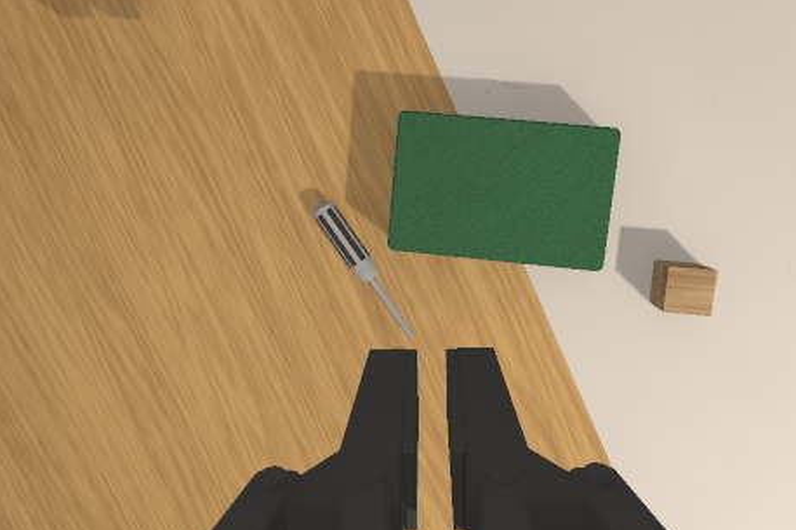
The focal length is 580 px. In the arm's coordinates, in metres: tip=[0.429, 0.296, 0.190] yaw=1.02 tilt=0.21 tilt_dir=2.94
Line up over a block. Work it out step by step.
Block: pixel (683, 287)
Spot straight below the gripper: (451, 276)
Gap right in the image ≈ 0.104 m
Gap up in the image ≈ -0.003 m
Image right, in the arm's axes = (cos(yaw), sin(yaw)) = (cos(1.02), sin(1.02)) = (0.523, 0.852)
Image up, in the arm's axes = (-sin(yaw), cos(yaw)) = (-0.852, 0.523)
Move = gap right × image right + gap up × image up = 0.104 × (0.523, 0.852) + (-0.003) × (-0.852, 0.523) = (0.057, 0.087) m
Goal = tip + move = (0.429, 0.296) + (0.057, 0.087) = (0.486, 0.383) m
Length of the move = √(0.057² + 0.087²) = 0.104 m
Lined up before the move (within 0.02 m)? 0.104 ≥ 0.02, so no
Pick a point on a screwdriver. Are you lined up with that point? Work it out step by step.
Screwdriver: pixel (353, 254)
Spot straight below the gripper: (451, 276)
Gap right in the image ≈ -0.046 m
Gap up in the image ≈ 0.013 m
Image right, in the arm's axes = (cos(yaw), sin(yaw)) = (cos(1.02), sin(1.02)) = (0.523, 0.852)
Image up, in the arm's axes = (-sin(yaw), cos(yaw)) = (-0.852, 0.523)
Move = gap right × image right + gap up × image up = -0.046 × (0.523, 0.852) + 0.013 × (-0.852, 0.523) = (-0.035, -0.032) m
Goal = tip + move = (0.429, 0.296) + (-0.035, -0.032) = (0.394, 0.264) m
Length of the move = √((-0.035)² + (-0.032)²) = 0.047 m
Lined up (within 0.02 m)? 0.047 ≥ 0.02, so no
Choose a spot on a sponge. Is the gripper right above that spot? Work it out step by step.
Sponge: pixel (503, 190)
Spot straight below the gripper: (451, 276)
Gap right in the image ≈ 0.025 m
Gap up in the image ≈ 0.042 m
Image right, in the arm's axes = (cos(yaw), sin(yaw)) = (cos(1.02), sin(1.02)) = (0.523, 0.852)
Image up, in the arm's axes = (-sin(yaw), cos(yaw)) = (-0.852, 0.523)
Move = gap right × image right + gap up × image up = 0.025 × (0.523, 0.852) + 0.042 × (-0.852, 0.523) = (-0.023, 0.043) m
Goal = tip + move = (0.429, 0.296) + (-0.023, 0.043) = (0.406, 0.339) m
Length of the move = √((-0.023)² + 0.043²) = 0.049 m
Lined up (within 0.02 m)? 0.049 ≥ 0.02, so no
